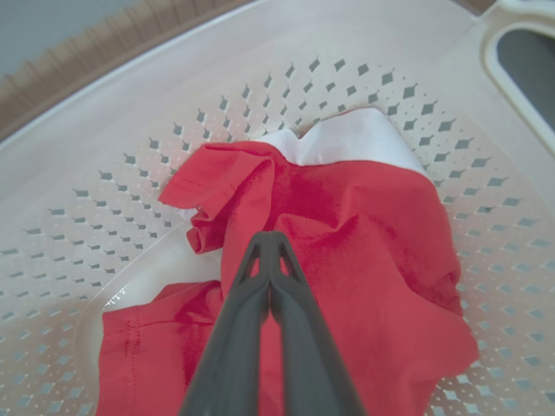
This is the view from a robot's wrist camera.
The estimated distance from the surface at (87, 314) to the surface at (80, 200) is 9.8 cm.
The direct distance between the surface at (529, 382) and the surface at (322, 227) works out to 11.5 cm.
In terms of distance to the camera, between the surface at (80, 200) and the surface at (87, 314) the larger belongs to the surface at (87, 314).
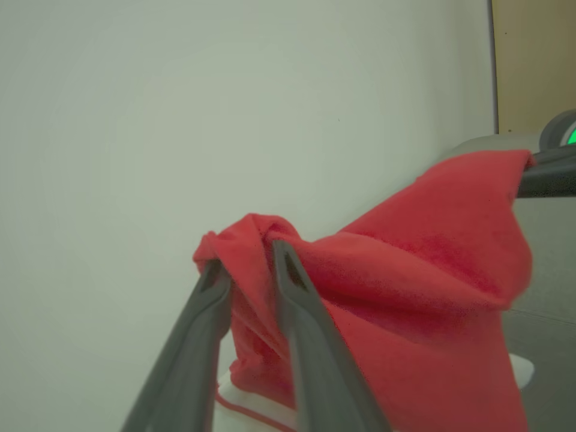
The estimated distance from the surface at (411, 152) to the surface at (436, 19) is 51.1 cm.
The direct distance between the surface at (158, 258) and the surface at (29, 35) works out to 36.1 cm.
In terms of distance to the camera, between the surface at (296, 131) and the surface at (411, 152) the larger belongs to the surface at (411, 152).
